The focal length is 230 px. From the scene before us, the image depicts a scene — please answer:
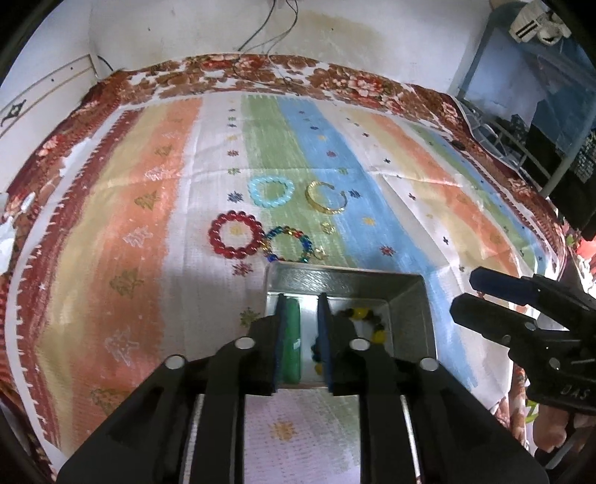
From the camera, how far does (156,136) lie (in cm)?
37.5

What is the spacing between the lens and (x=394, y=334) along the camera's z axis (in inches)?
8.39

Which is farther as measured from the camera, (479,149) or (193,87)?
(479,149)

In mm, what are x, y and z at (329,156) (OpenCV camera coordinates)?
(54, -174, 422)

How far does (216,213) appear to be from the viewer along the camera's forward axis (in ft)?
0.93

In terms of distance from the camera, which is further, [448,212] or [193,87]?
[193,87]

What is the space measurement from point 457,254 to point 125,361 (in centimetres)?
47.7

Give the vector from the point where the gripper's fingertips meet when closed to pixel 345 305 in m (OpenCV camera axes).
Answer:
(0.044, 0.027, 0.094)

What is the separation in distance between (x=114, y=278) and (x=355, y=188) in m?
0.38

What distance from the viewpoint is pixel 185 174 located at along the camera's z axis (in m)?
0.32

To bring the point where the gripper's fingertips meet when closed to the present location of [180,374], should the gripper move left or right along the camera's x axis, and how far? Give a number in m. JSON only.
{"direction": "left", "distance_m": 0.039}

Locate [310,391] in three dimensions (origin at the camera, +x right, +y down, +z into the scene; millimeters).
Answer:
(7, 134, 178)

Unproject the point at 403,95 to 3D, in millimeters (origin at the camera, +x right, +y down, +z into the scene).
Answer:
(505, -747, 876)

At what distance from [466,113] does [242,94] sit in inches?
50.43

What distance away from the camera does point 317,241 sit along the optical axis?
29.3cm

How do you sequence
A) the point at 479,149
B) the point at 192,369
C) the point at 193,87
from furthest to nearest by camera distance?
1. the point at 479,149
2. the point at 193,87
3. the point at 192,369

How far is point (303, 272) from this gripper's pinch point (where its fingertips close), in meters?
0.05

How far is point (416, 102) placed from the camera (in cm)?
90.3

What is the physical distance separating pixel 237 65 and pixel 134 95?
0.46m

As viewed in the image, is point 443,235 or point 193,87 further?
point 193,87

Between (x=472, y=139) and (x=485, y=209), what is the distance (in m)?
0.77

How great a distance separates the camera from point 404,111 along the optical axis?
33.36 inches

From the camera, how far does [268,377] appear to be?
64mm

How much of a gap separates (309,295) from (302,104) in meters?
0.61

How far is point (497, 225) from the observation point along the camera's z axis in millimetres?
437

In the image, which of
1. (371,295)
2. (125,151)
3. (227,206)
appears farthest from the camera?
(125,151)

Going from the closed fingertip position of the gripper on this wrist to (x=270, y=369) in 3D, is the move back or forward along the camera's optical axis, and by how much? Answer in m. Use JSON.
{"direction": "back", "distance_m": 0.063}
